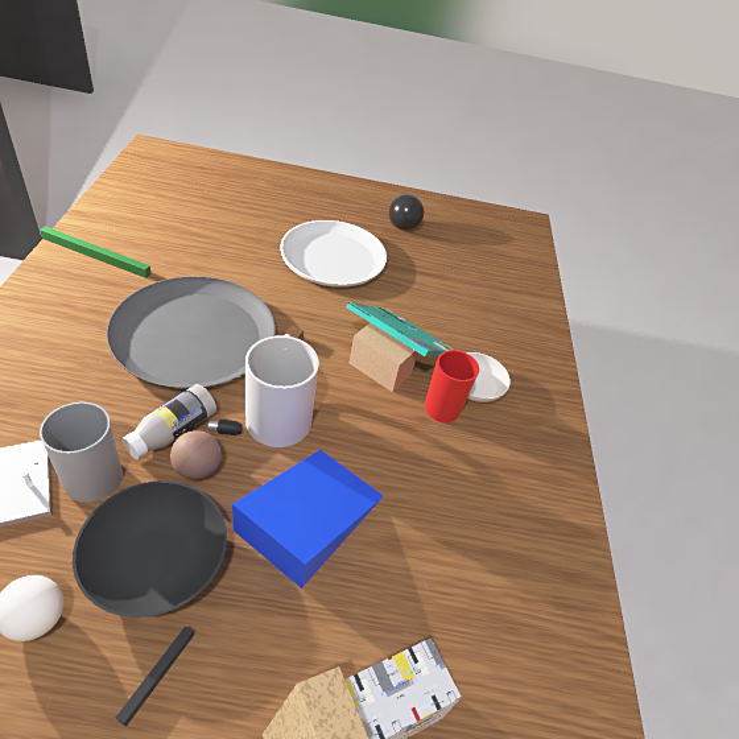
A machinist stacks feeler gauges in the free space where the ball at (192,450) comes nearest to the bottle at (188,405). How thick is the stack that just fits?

1.3 centimetres

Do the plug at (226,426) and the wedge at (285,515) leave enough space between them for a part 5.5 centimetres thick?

yes

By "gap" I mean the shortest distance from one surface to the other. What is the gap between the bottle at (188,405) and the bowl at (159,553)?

5.0 centimetres

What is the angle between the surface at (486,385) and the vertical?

90 degrees

